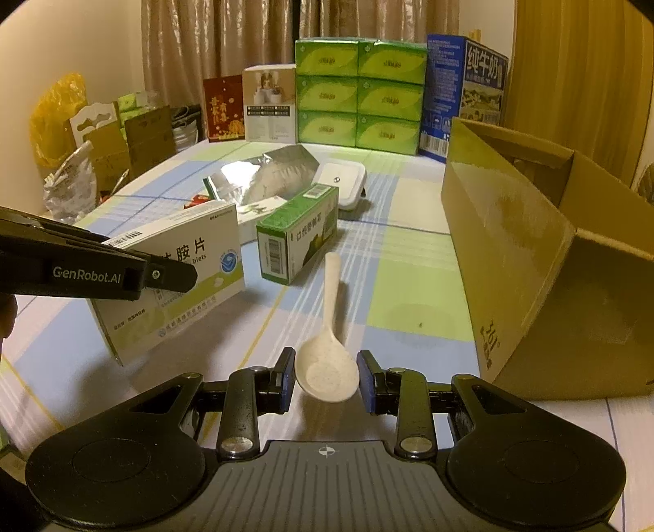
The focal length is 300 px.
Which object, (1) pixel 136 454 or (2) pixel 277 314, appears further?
(2) pixel 277 314

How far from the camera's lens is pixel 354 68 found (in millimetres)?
502

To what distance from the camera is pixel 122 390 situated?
0.178m

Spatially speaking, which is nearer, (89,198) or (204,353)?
(204,353)

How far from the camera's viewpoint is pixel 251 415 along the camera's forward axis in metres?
0.069

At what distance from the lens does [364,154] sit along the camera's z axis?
58.8cm

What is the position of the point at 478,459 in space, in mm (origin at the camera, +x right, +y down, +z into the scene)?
(31, 36, 49)

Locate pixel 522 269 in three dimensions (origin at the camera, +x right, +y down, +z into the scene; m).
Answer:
(0.113, -0.008, 0.149)

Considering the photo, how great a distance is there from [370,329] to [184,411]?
0.598ft

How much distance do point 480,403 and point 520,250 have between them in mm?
118

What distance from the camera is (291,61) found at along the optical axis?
1.249m

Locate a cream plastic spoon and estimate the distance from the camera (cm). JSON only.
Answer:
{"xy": [327, 368], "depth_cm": 14.0}

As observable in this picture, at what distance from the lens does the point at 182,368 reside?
7.82 inches

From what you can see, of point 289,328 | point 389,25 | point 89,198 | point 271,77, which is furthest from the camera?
point 389,25

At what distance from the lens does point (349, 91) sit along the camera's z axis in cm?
53.9

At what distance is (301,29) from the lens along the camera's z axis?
3.716 feet

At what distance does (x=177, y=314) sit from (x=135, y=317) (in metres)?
0.035

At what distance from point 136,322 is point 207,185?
0.844 feet
